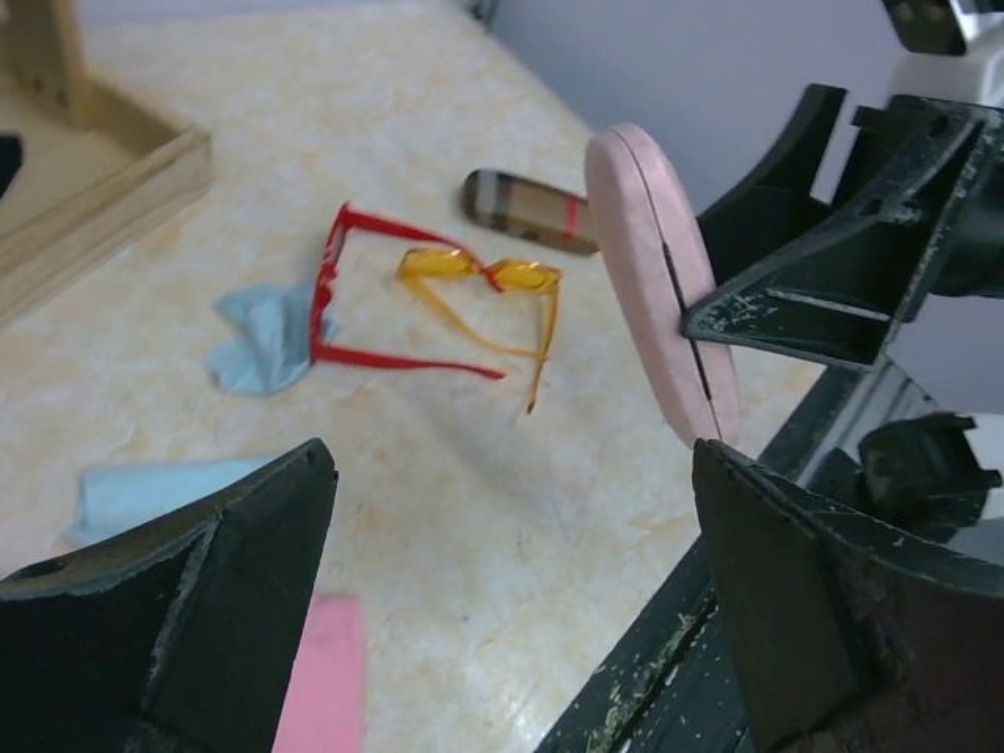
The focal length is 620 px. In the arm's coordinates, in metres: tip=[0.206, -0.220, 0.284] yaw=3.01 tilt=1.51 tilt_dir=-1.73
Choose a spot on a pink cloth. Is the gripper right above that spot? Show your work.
Pink cloth: pixel (322, 712)
Where the gripper would land: (359, 666)
Gap right in the picture ≈ -0.016 m
Gap up in the picture ≈ -0.024 m
Picture right, in the arm's axes = (cos(yaw), sin(yaw)) = (cos(3.01), sin(3.01)) = (-0.991, 0.131)
Picture up, in the arm's axes = (-sin(yaw), cos(yaw)) = (-0.131, -0.991)
Move = gap right × picture right + gap up × picture up = -0.016 × (-0.991, 0.131) + (-0.024) × (-0.131, -0.991) = (0.019, 0.022) m
Goal = tip + move = (0.206, -0.220) + (0.019, 0.022) = (0.225, -0.198) m
Distance to move = √(0.019² + 0.022²) = 0.029 m
Lined up (within 0.02 m)? 0.029 ≥ 0.02, so no
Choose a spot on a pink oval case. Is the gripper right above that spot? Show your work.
Pink oval case: pixel (650, 239)
Where the gripper would land: (359, 666)
Gap right in the picture ≈ 0.057 m
Gap up in the picture ≈ 0.108 m
Picture right, in the arm's axes = (cos(yaw), sin(yaw)) = (cos(3.01), sin(3.01)) = (-0.991, 0.131)
Picture up, in the arm's axes = (-sin(yaw), cos(yaw)) = (-0.131, -0.991)
Move = gap right × picture right + gap up × picture up = 0.057 × (-0.991, 0.131) + 0.108 × (-0.131, -0.991) = (-0.071, -0.100) m
Goal = tip + move = (0.206, -0.220) + (-0.071, -0.100) = (0.135, -0.320) m
Distance to move = √((-0.071)² + (-0.100)²) = 0.123 m
Lined up (within 0.02 m)? 0.123 ≥ 0.02, so no
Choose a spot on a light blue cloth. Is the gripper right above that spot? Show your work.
Light blue cloth: pixel (267, 360)
Where the gripper would land: (359, 666)
Gap right in the picture ≈ -0.093 m
Gap up in the picture ≈ 0.189 m
Picture right, in the arm's axes = (cos(yaw), sin(yaw)) = (cos(3.01), sin(3.01)) = (-0.991, 0.131)
Picture up, in the arm's axes = (-sin(yaw), cos(yaw)) = (-0.131, -0.991)
Move = gap right × picture right + gap up × picture up = -0.093 × (-0.991, 0.131) + 0.189 × (-0.131, -0.991) = (0.067, -0.199) m
Goal = tip + move = (0.206, -0.220) + (0.067, -0.199) = (0.273, -0.419) m
Distance to move = √(0.067² + (-0.199)²) = 0.210 m
Lined up (within 0.02 m)? 0.210 ≥ 0.02, so no
